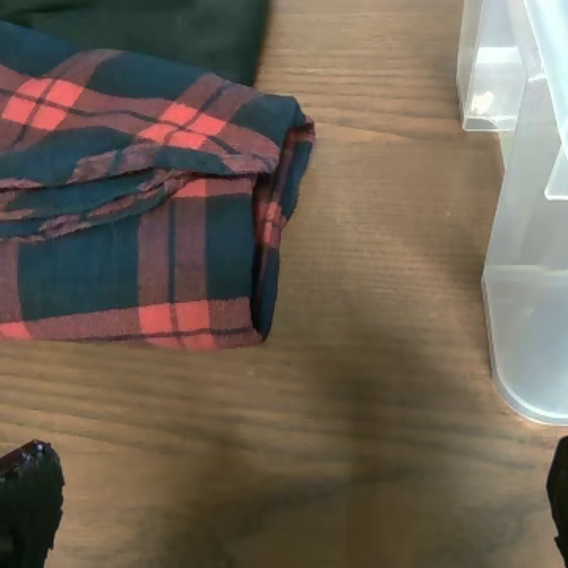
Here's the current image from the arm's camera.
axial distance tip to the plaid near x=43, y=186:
142 millimetres
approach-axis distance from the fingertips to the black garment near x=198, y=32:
253 millimetres
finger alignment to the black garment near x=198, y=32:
55 millimetres to the left, then 73 millimetres up
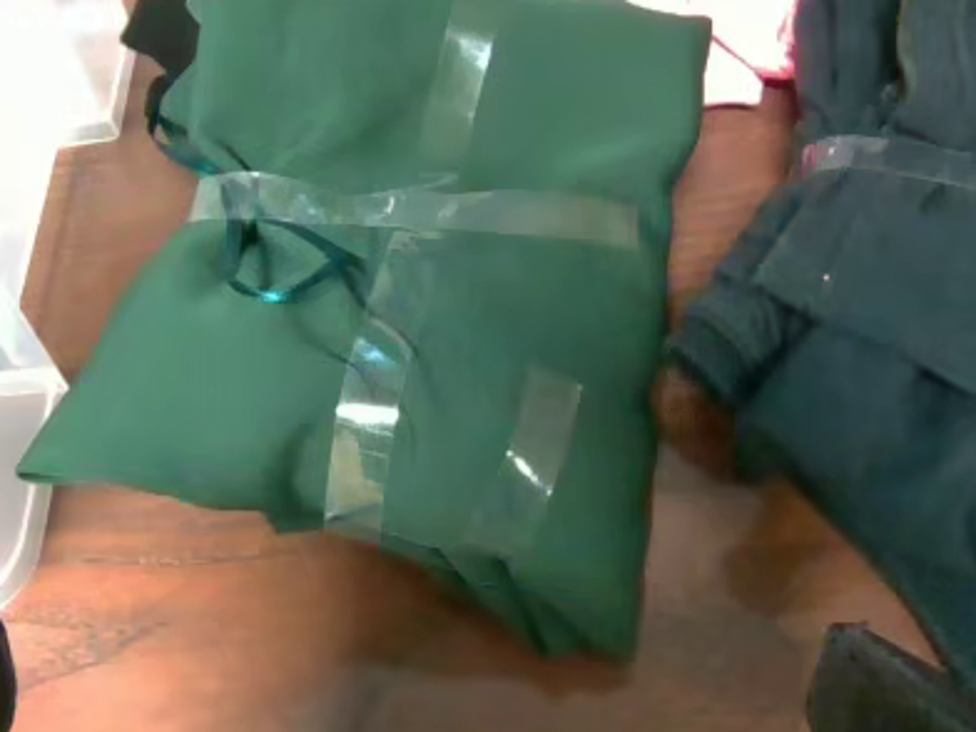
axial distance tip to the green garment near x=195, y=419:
78 millimetres
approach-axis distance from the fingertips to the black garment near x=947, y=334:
92 millimetres
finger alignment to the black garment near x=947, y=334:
115 millimetres to the right, then 10 millimetres up
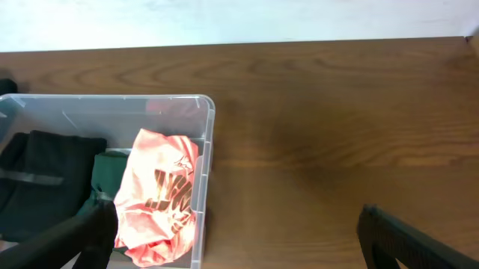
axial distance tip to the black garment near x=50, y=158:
273 millimetres
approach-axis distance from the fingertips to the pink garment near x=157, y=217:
214 millimetres
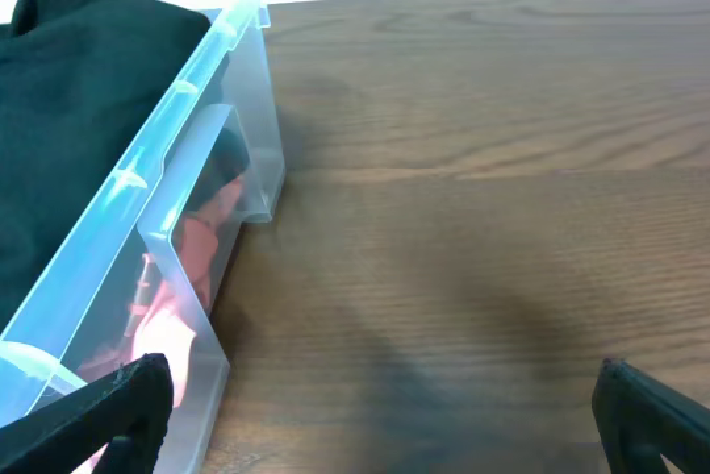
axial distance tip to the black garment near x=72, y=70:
117 millimetres
